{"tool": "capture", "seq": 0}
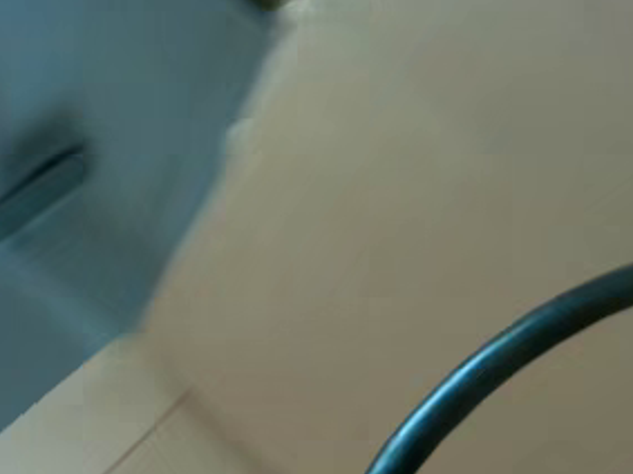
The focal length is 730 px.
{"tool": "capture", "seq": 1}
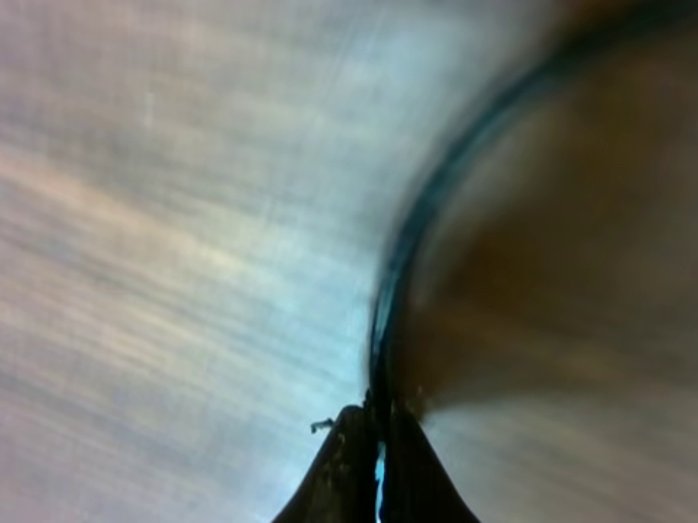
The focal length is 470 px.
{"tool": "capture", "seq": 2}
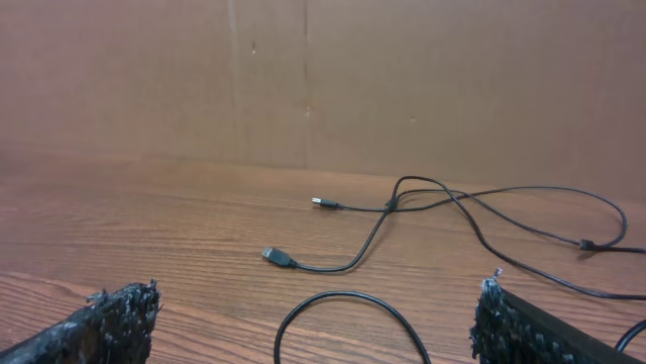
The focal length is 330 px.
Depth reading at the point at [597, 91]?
~0.503 m
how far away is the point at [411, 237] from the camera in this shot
~0.445 m
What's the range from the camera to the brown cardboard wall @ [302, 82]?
~0.598 m
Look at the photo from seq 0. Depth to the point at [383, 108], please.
~0.545 m
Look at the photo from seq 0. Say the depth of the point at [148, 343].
~1.085 m
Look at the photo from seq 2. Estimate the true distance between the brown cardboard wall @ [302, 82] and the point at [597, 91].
~0.474 m
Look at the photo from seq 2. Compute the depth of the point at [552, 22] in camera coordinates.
~0.483 m
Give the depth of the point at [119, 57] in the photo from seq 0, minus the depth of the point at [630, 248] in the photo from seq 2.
2.851 m
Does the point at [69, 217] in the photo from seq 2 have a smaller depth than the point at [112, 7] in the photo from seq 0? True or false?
true
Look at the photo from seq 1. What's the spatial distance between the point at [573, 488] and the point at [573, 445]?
~0.014 m
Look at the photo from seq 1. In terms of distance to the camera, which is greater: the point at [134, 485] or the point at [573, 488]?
the point at [134, 485]
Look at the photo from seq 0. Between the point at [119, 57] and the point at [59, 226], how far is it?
~1.007 m
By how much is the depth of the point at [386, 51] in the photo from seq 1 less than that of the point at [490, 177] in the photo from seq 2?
0.518 m
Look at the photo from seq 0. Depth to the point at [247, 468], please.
~1.122 m
